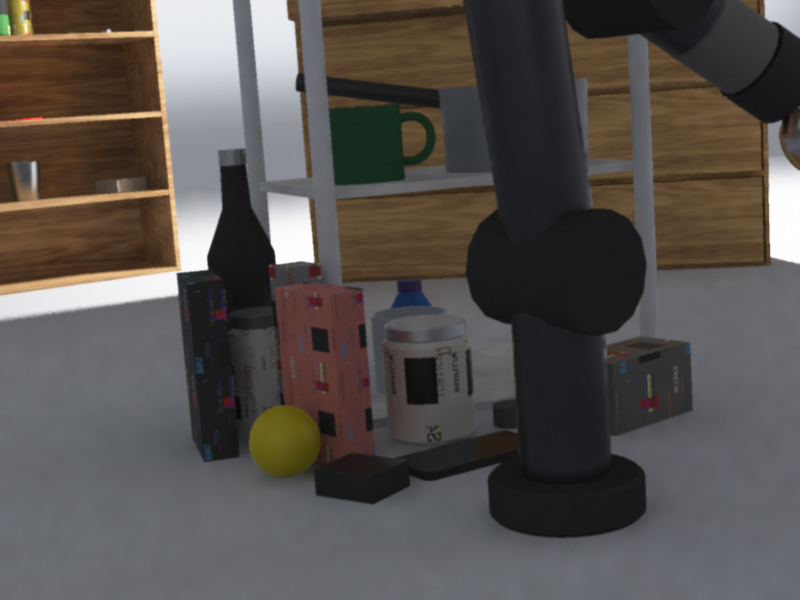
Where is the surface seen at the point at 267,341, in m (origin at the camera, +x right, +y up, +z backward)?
(-0.137, -0.043, -1.294)

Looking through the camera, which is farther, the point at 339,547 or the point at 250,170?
the point at 250,170

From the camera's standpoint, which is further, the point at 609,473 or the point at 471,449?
the point at 471,449

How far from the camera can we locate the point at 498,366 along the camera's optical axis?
5.048ft

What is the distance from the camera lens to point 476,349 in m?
1.65

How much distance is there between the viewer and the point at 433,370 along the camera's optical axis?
4.008 ft

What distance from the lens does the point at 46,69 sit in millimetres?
2836

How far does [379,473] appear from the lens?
1075 mm

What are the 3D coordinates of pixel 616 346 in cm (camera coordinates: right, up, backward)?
(22.4, -4.8, -129.7)

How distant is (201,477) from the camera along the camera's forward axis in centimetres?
118.8

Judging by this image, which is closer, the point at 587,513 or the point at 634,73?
the point at 587,513

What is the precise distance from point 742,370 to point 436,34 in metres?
1.09

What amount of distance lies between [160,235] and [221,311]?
67.83 inches

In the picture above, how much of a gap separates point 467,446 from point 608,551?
294mm

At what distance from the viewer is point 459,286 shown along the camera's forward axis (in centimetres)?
229.9

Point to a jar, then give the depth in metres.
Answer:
[253,365], 1.294 metres

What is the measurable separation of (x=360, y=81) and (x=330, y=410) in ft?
1.49

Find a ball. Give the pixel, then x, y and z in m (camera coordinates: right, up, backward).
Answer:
[284,441], at (-0.105, -0.128, -1.135)

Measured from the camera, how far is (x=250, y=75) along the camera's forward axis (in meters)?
1.50
